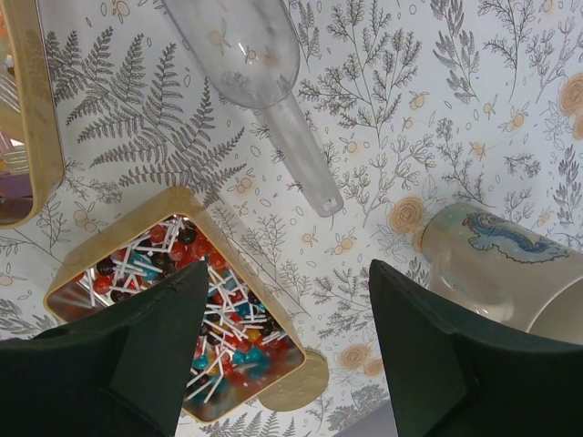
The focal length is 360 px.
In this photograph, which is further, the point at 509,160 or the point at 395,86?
the point at 509,160

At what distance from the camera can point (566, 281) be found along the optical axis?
9.38 inches

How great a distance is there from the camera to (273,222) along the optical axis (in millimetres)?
311

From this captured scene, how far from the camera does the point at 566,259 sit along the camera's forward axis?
0.252 meters

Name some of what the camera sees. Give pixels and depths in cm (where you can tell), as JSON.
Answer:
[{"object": "red-white-blue candies", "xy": [239, 331], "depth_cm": 32.4}, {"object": "clear scoop", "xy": [241, 50]}, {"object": "pale mug", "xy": [483, 259], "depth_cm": 29.1}]

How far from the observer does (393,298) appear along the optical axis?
11.4 centimetres

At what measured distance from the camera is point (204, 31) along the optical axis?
235 mm

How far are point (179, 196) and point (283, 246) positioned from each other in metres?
0.106

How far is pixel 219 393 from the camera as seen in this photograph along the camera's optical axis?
34.6cm

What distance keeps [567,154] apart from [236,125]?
35.2 cm

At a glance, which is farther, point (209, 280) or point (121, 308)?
point (209, 280)

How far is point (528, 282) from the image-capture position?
0.830 ft

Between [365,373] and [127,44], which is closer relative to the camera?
[127,44]

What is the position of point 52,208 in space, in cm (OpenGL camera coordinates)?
(-17.2, 1.0, -25.5)

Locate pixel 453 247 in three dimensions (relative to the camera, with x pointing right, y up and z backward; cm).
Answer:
(14.6, -2.2, -32.2)

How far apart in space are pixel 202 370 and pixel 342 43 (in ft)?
1.023

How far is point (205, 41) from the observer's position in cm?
23.7

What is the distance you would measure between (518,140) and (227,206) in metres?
0.290
